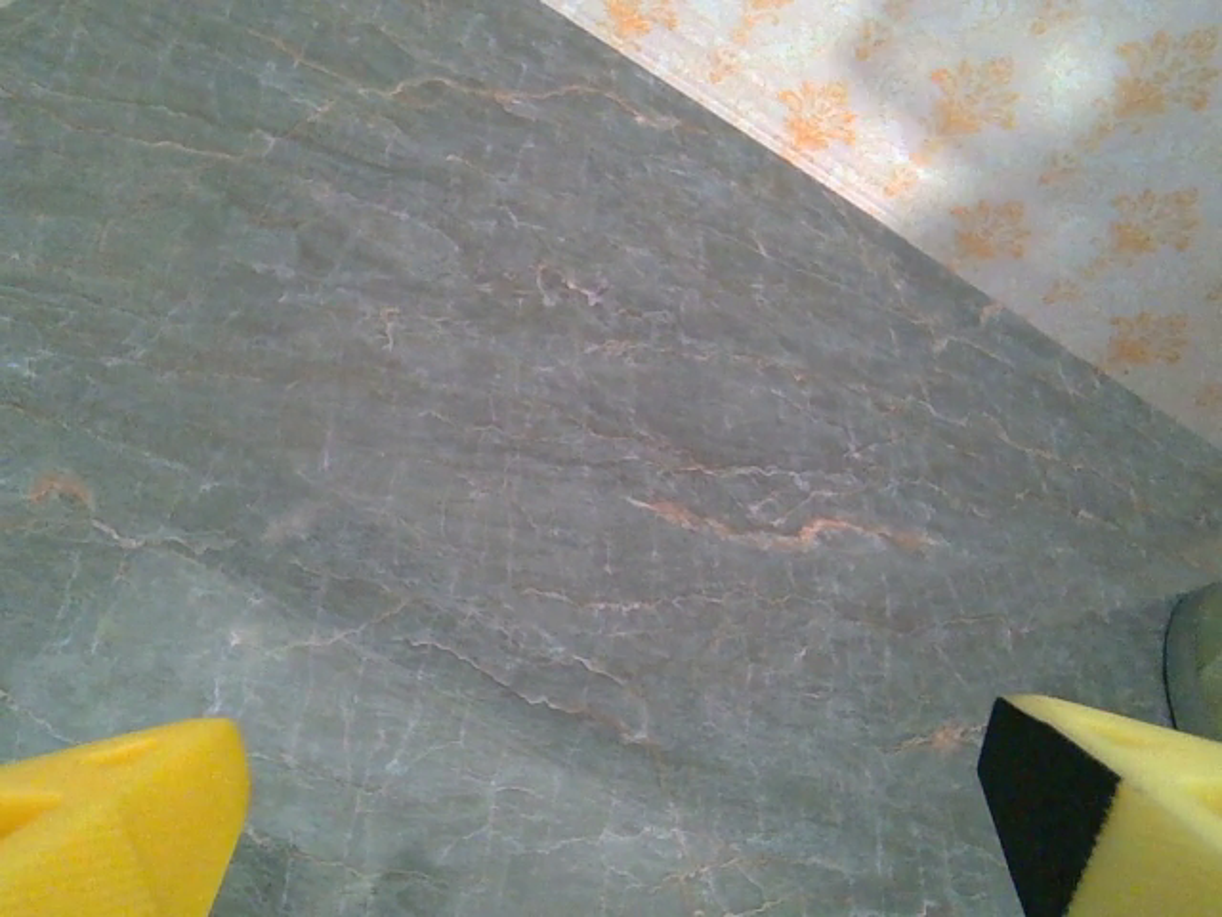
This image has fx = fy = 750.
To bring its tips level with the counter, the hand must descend 19.2 centimetres.
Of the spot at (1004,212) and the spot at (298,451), the spot at (1004,212) is higher.
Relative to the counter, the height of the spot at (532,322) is 0.0 centimetres.
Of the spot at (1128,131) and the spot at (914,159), the spot at (914,159) is lower.
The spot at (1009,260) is 2.8 centimetres above the counter.
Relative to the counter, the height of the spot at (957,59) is 10.9 centimetres.
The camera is 28.3 centimetres above the counter.
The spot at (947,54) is 10.9 centimetres above the counter.
